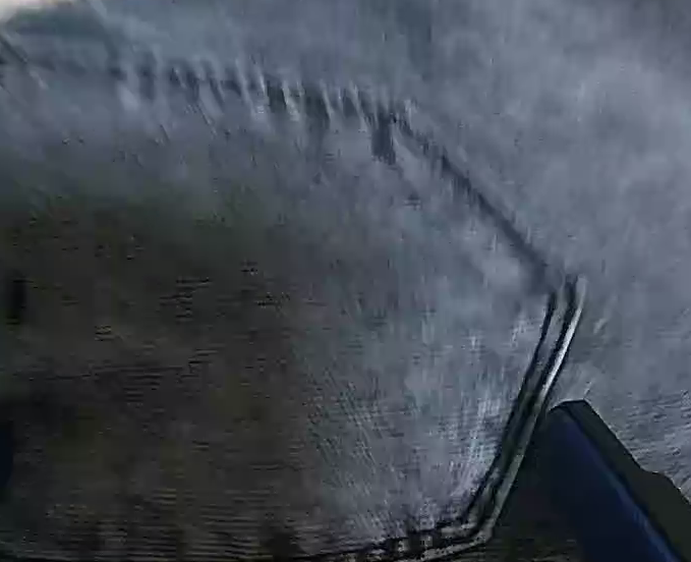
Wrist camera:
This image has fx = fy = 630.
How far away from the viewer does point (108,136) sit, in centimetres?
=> 11.6 centimetres
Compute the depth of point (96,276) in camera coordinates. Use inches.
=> 4.3 inches
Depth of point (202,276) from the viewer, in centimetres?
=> 11.4 centimetres
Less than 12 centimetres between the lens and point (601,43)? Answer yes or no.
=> no
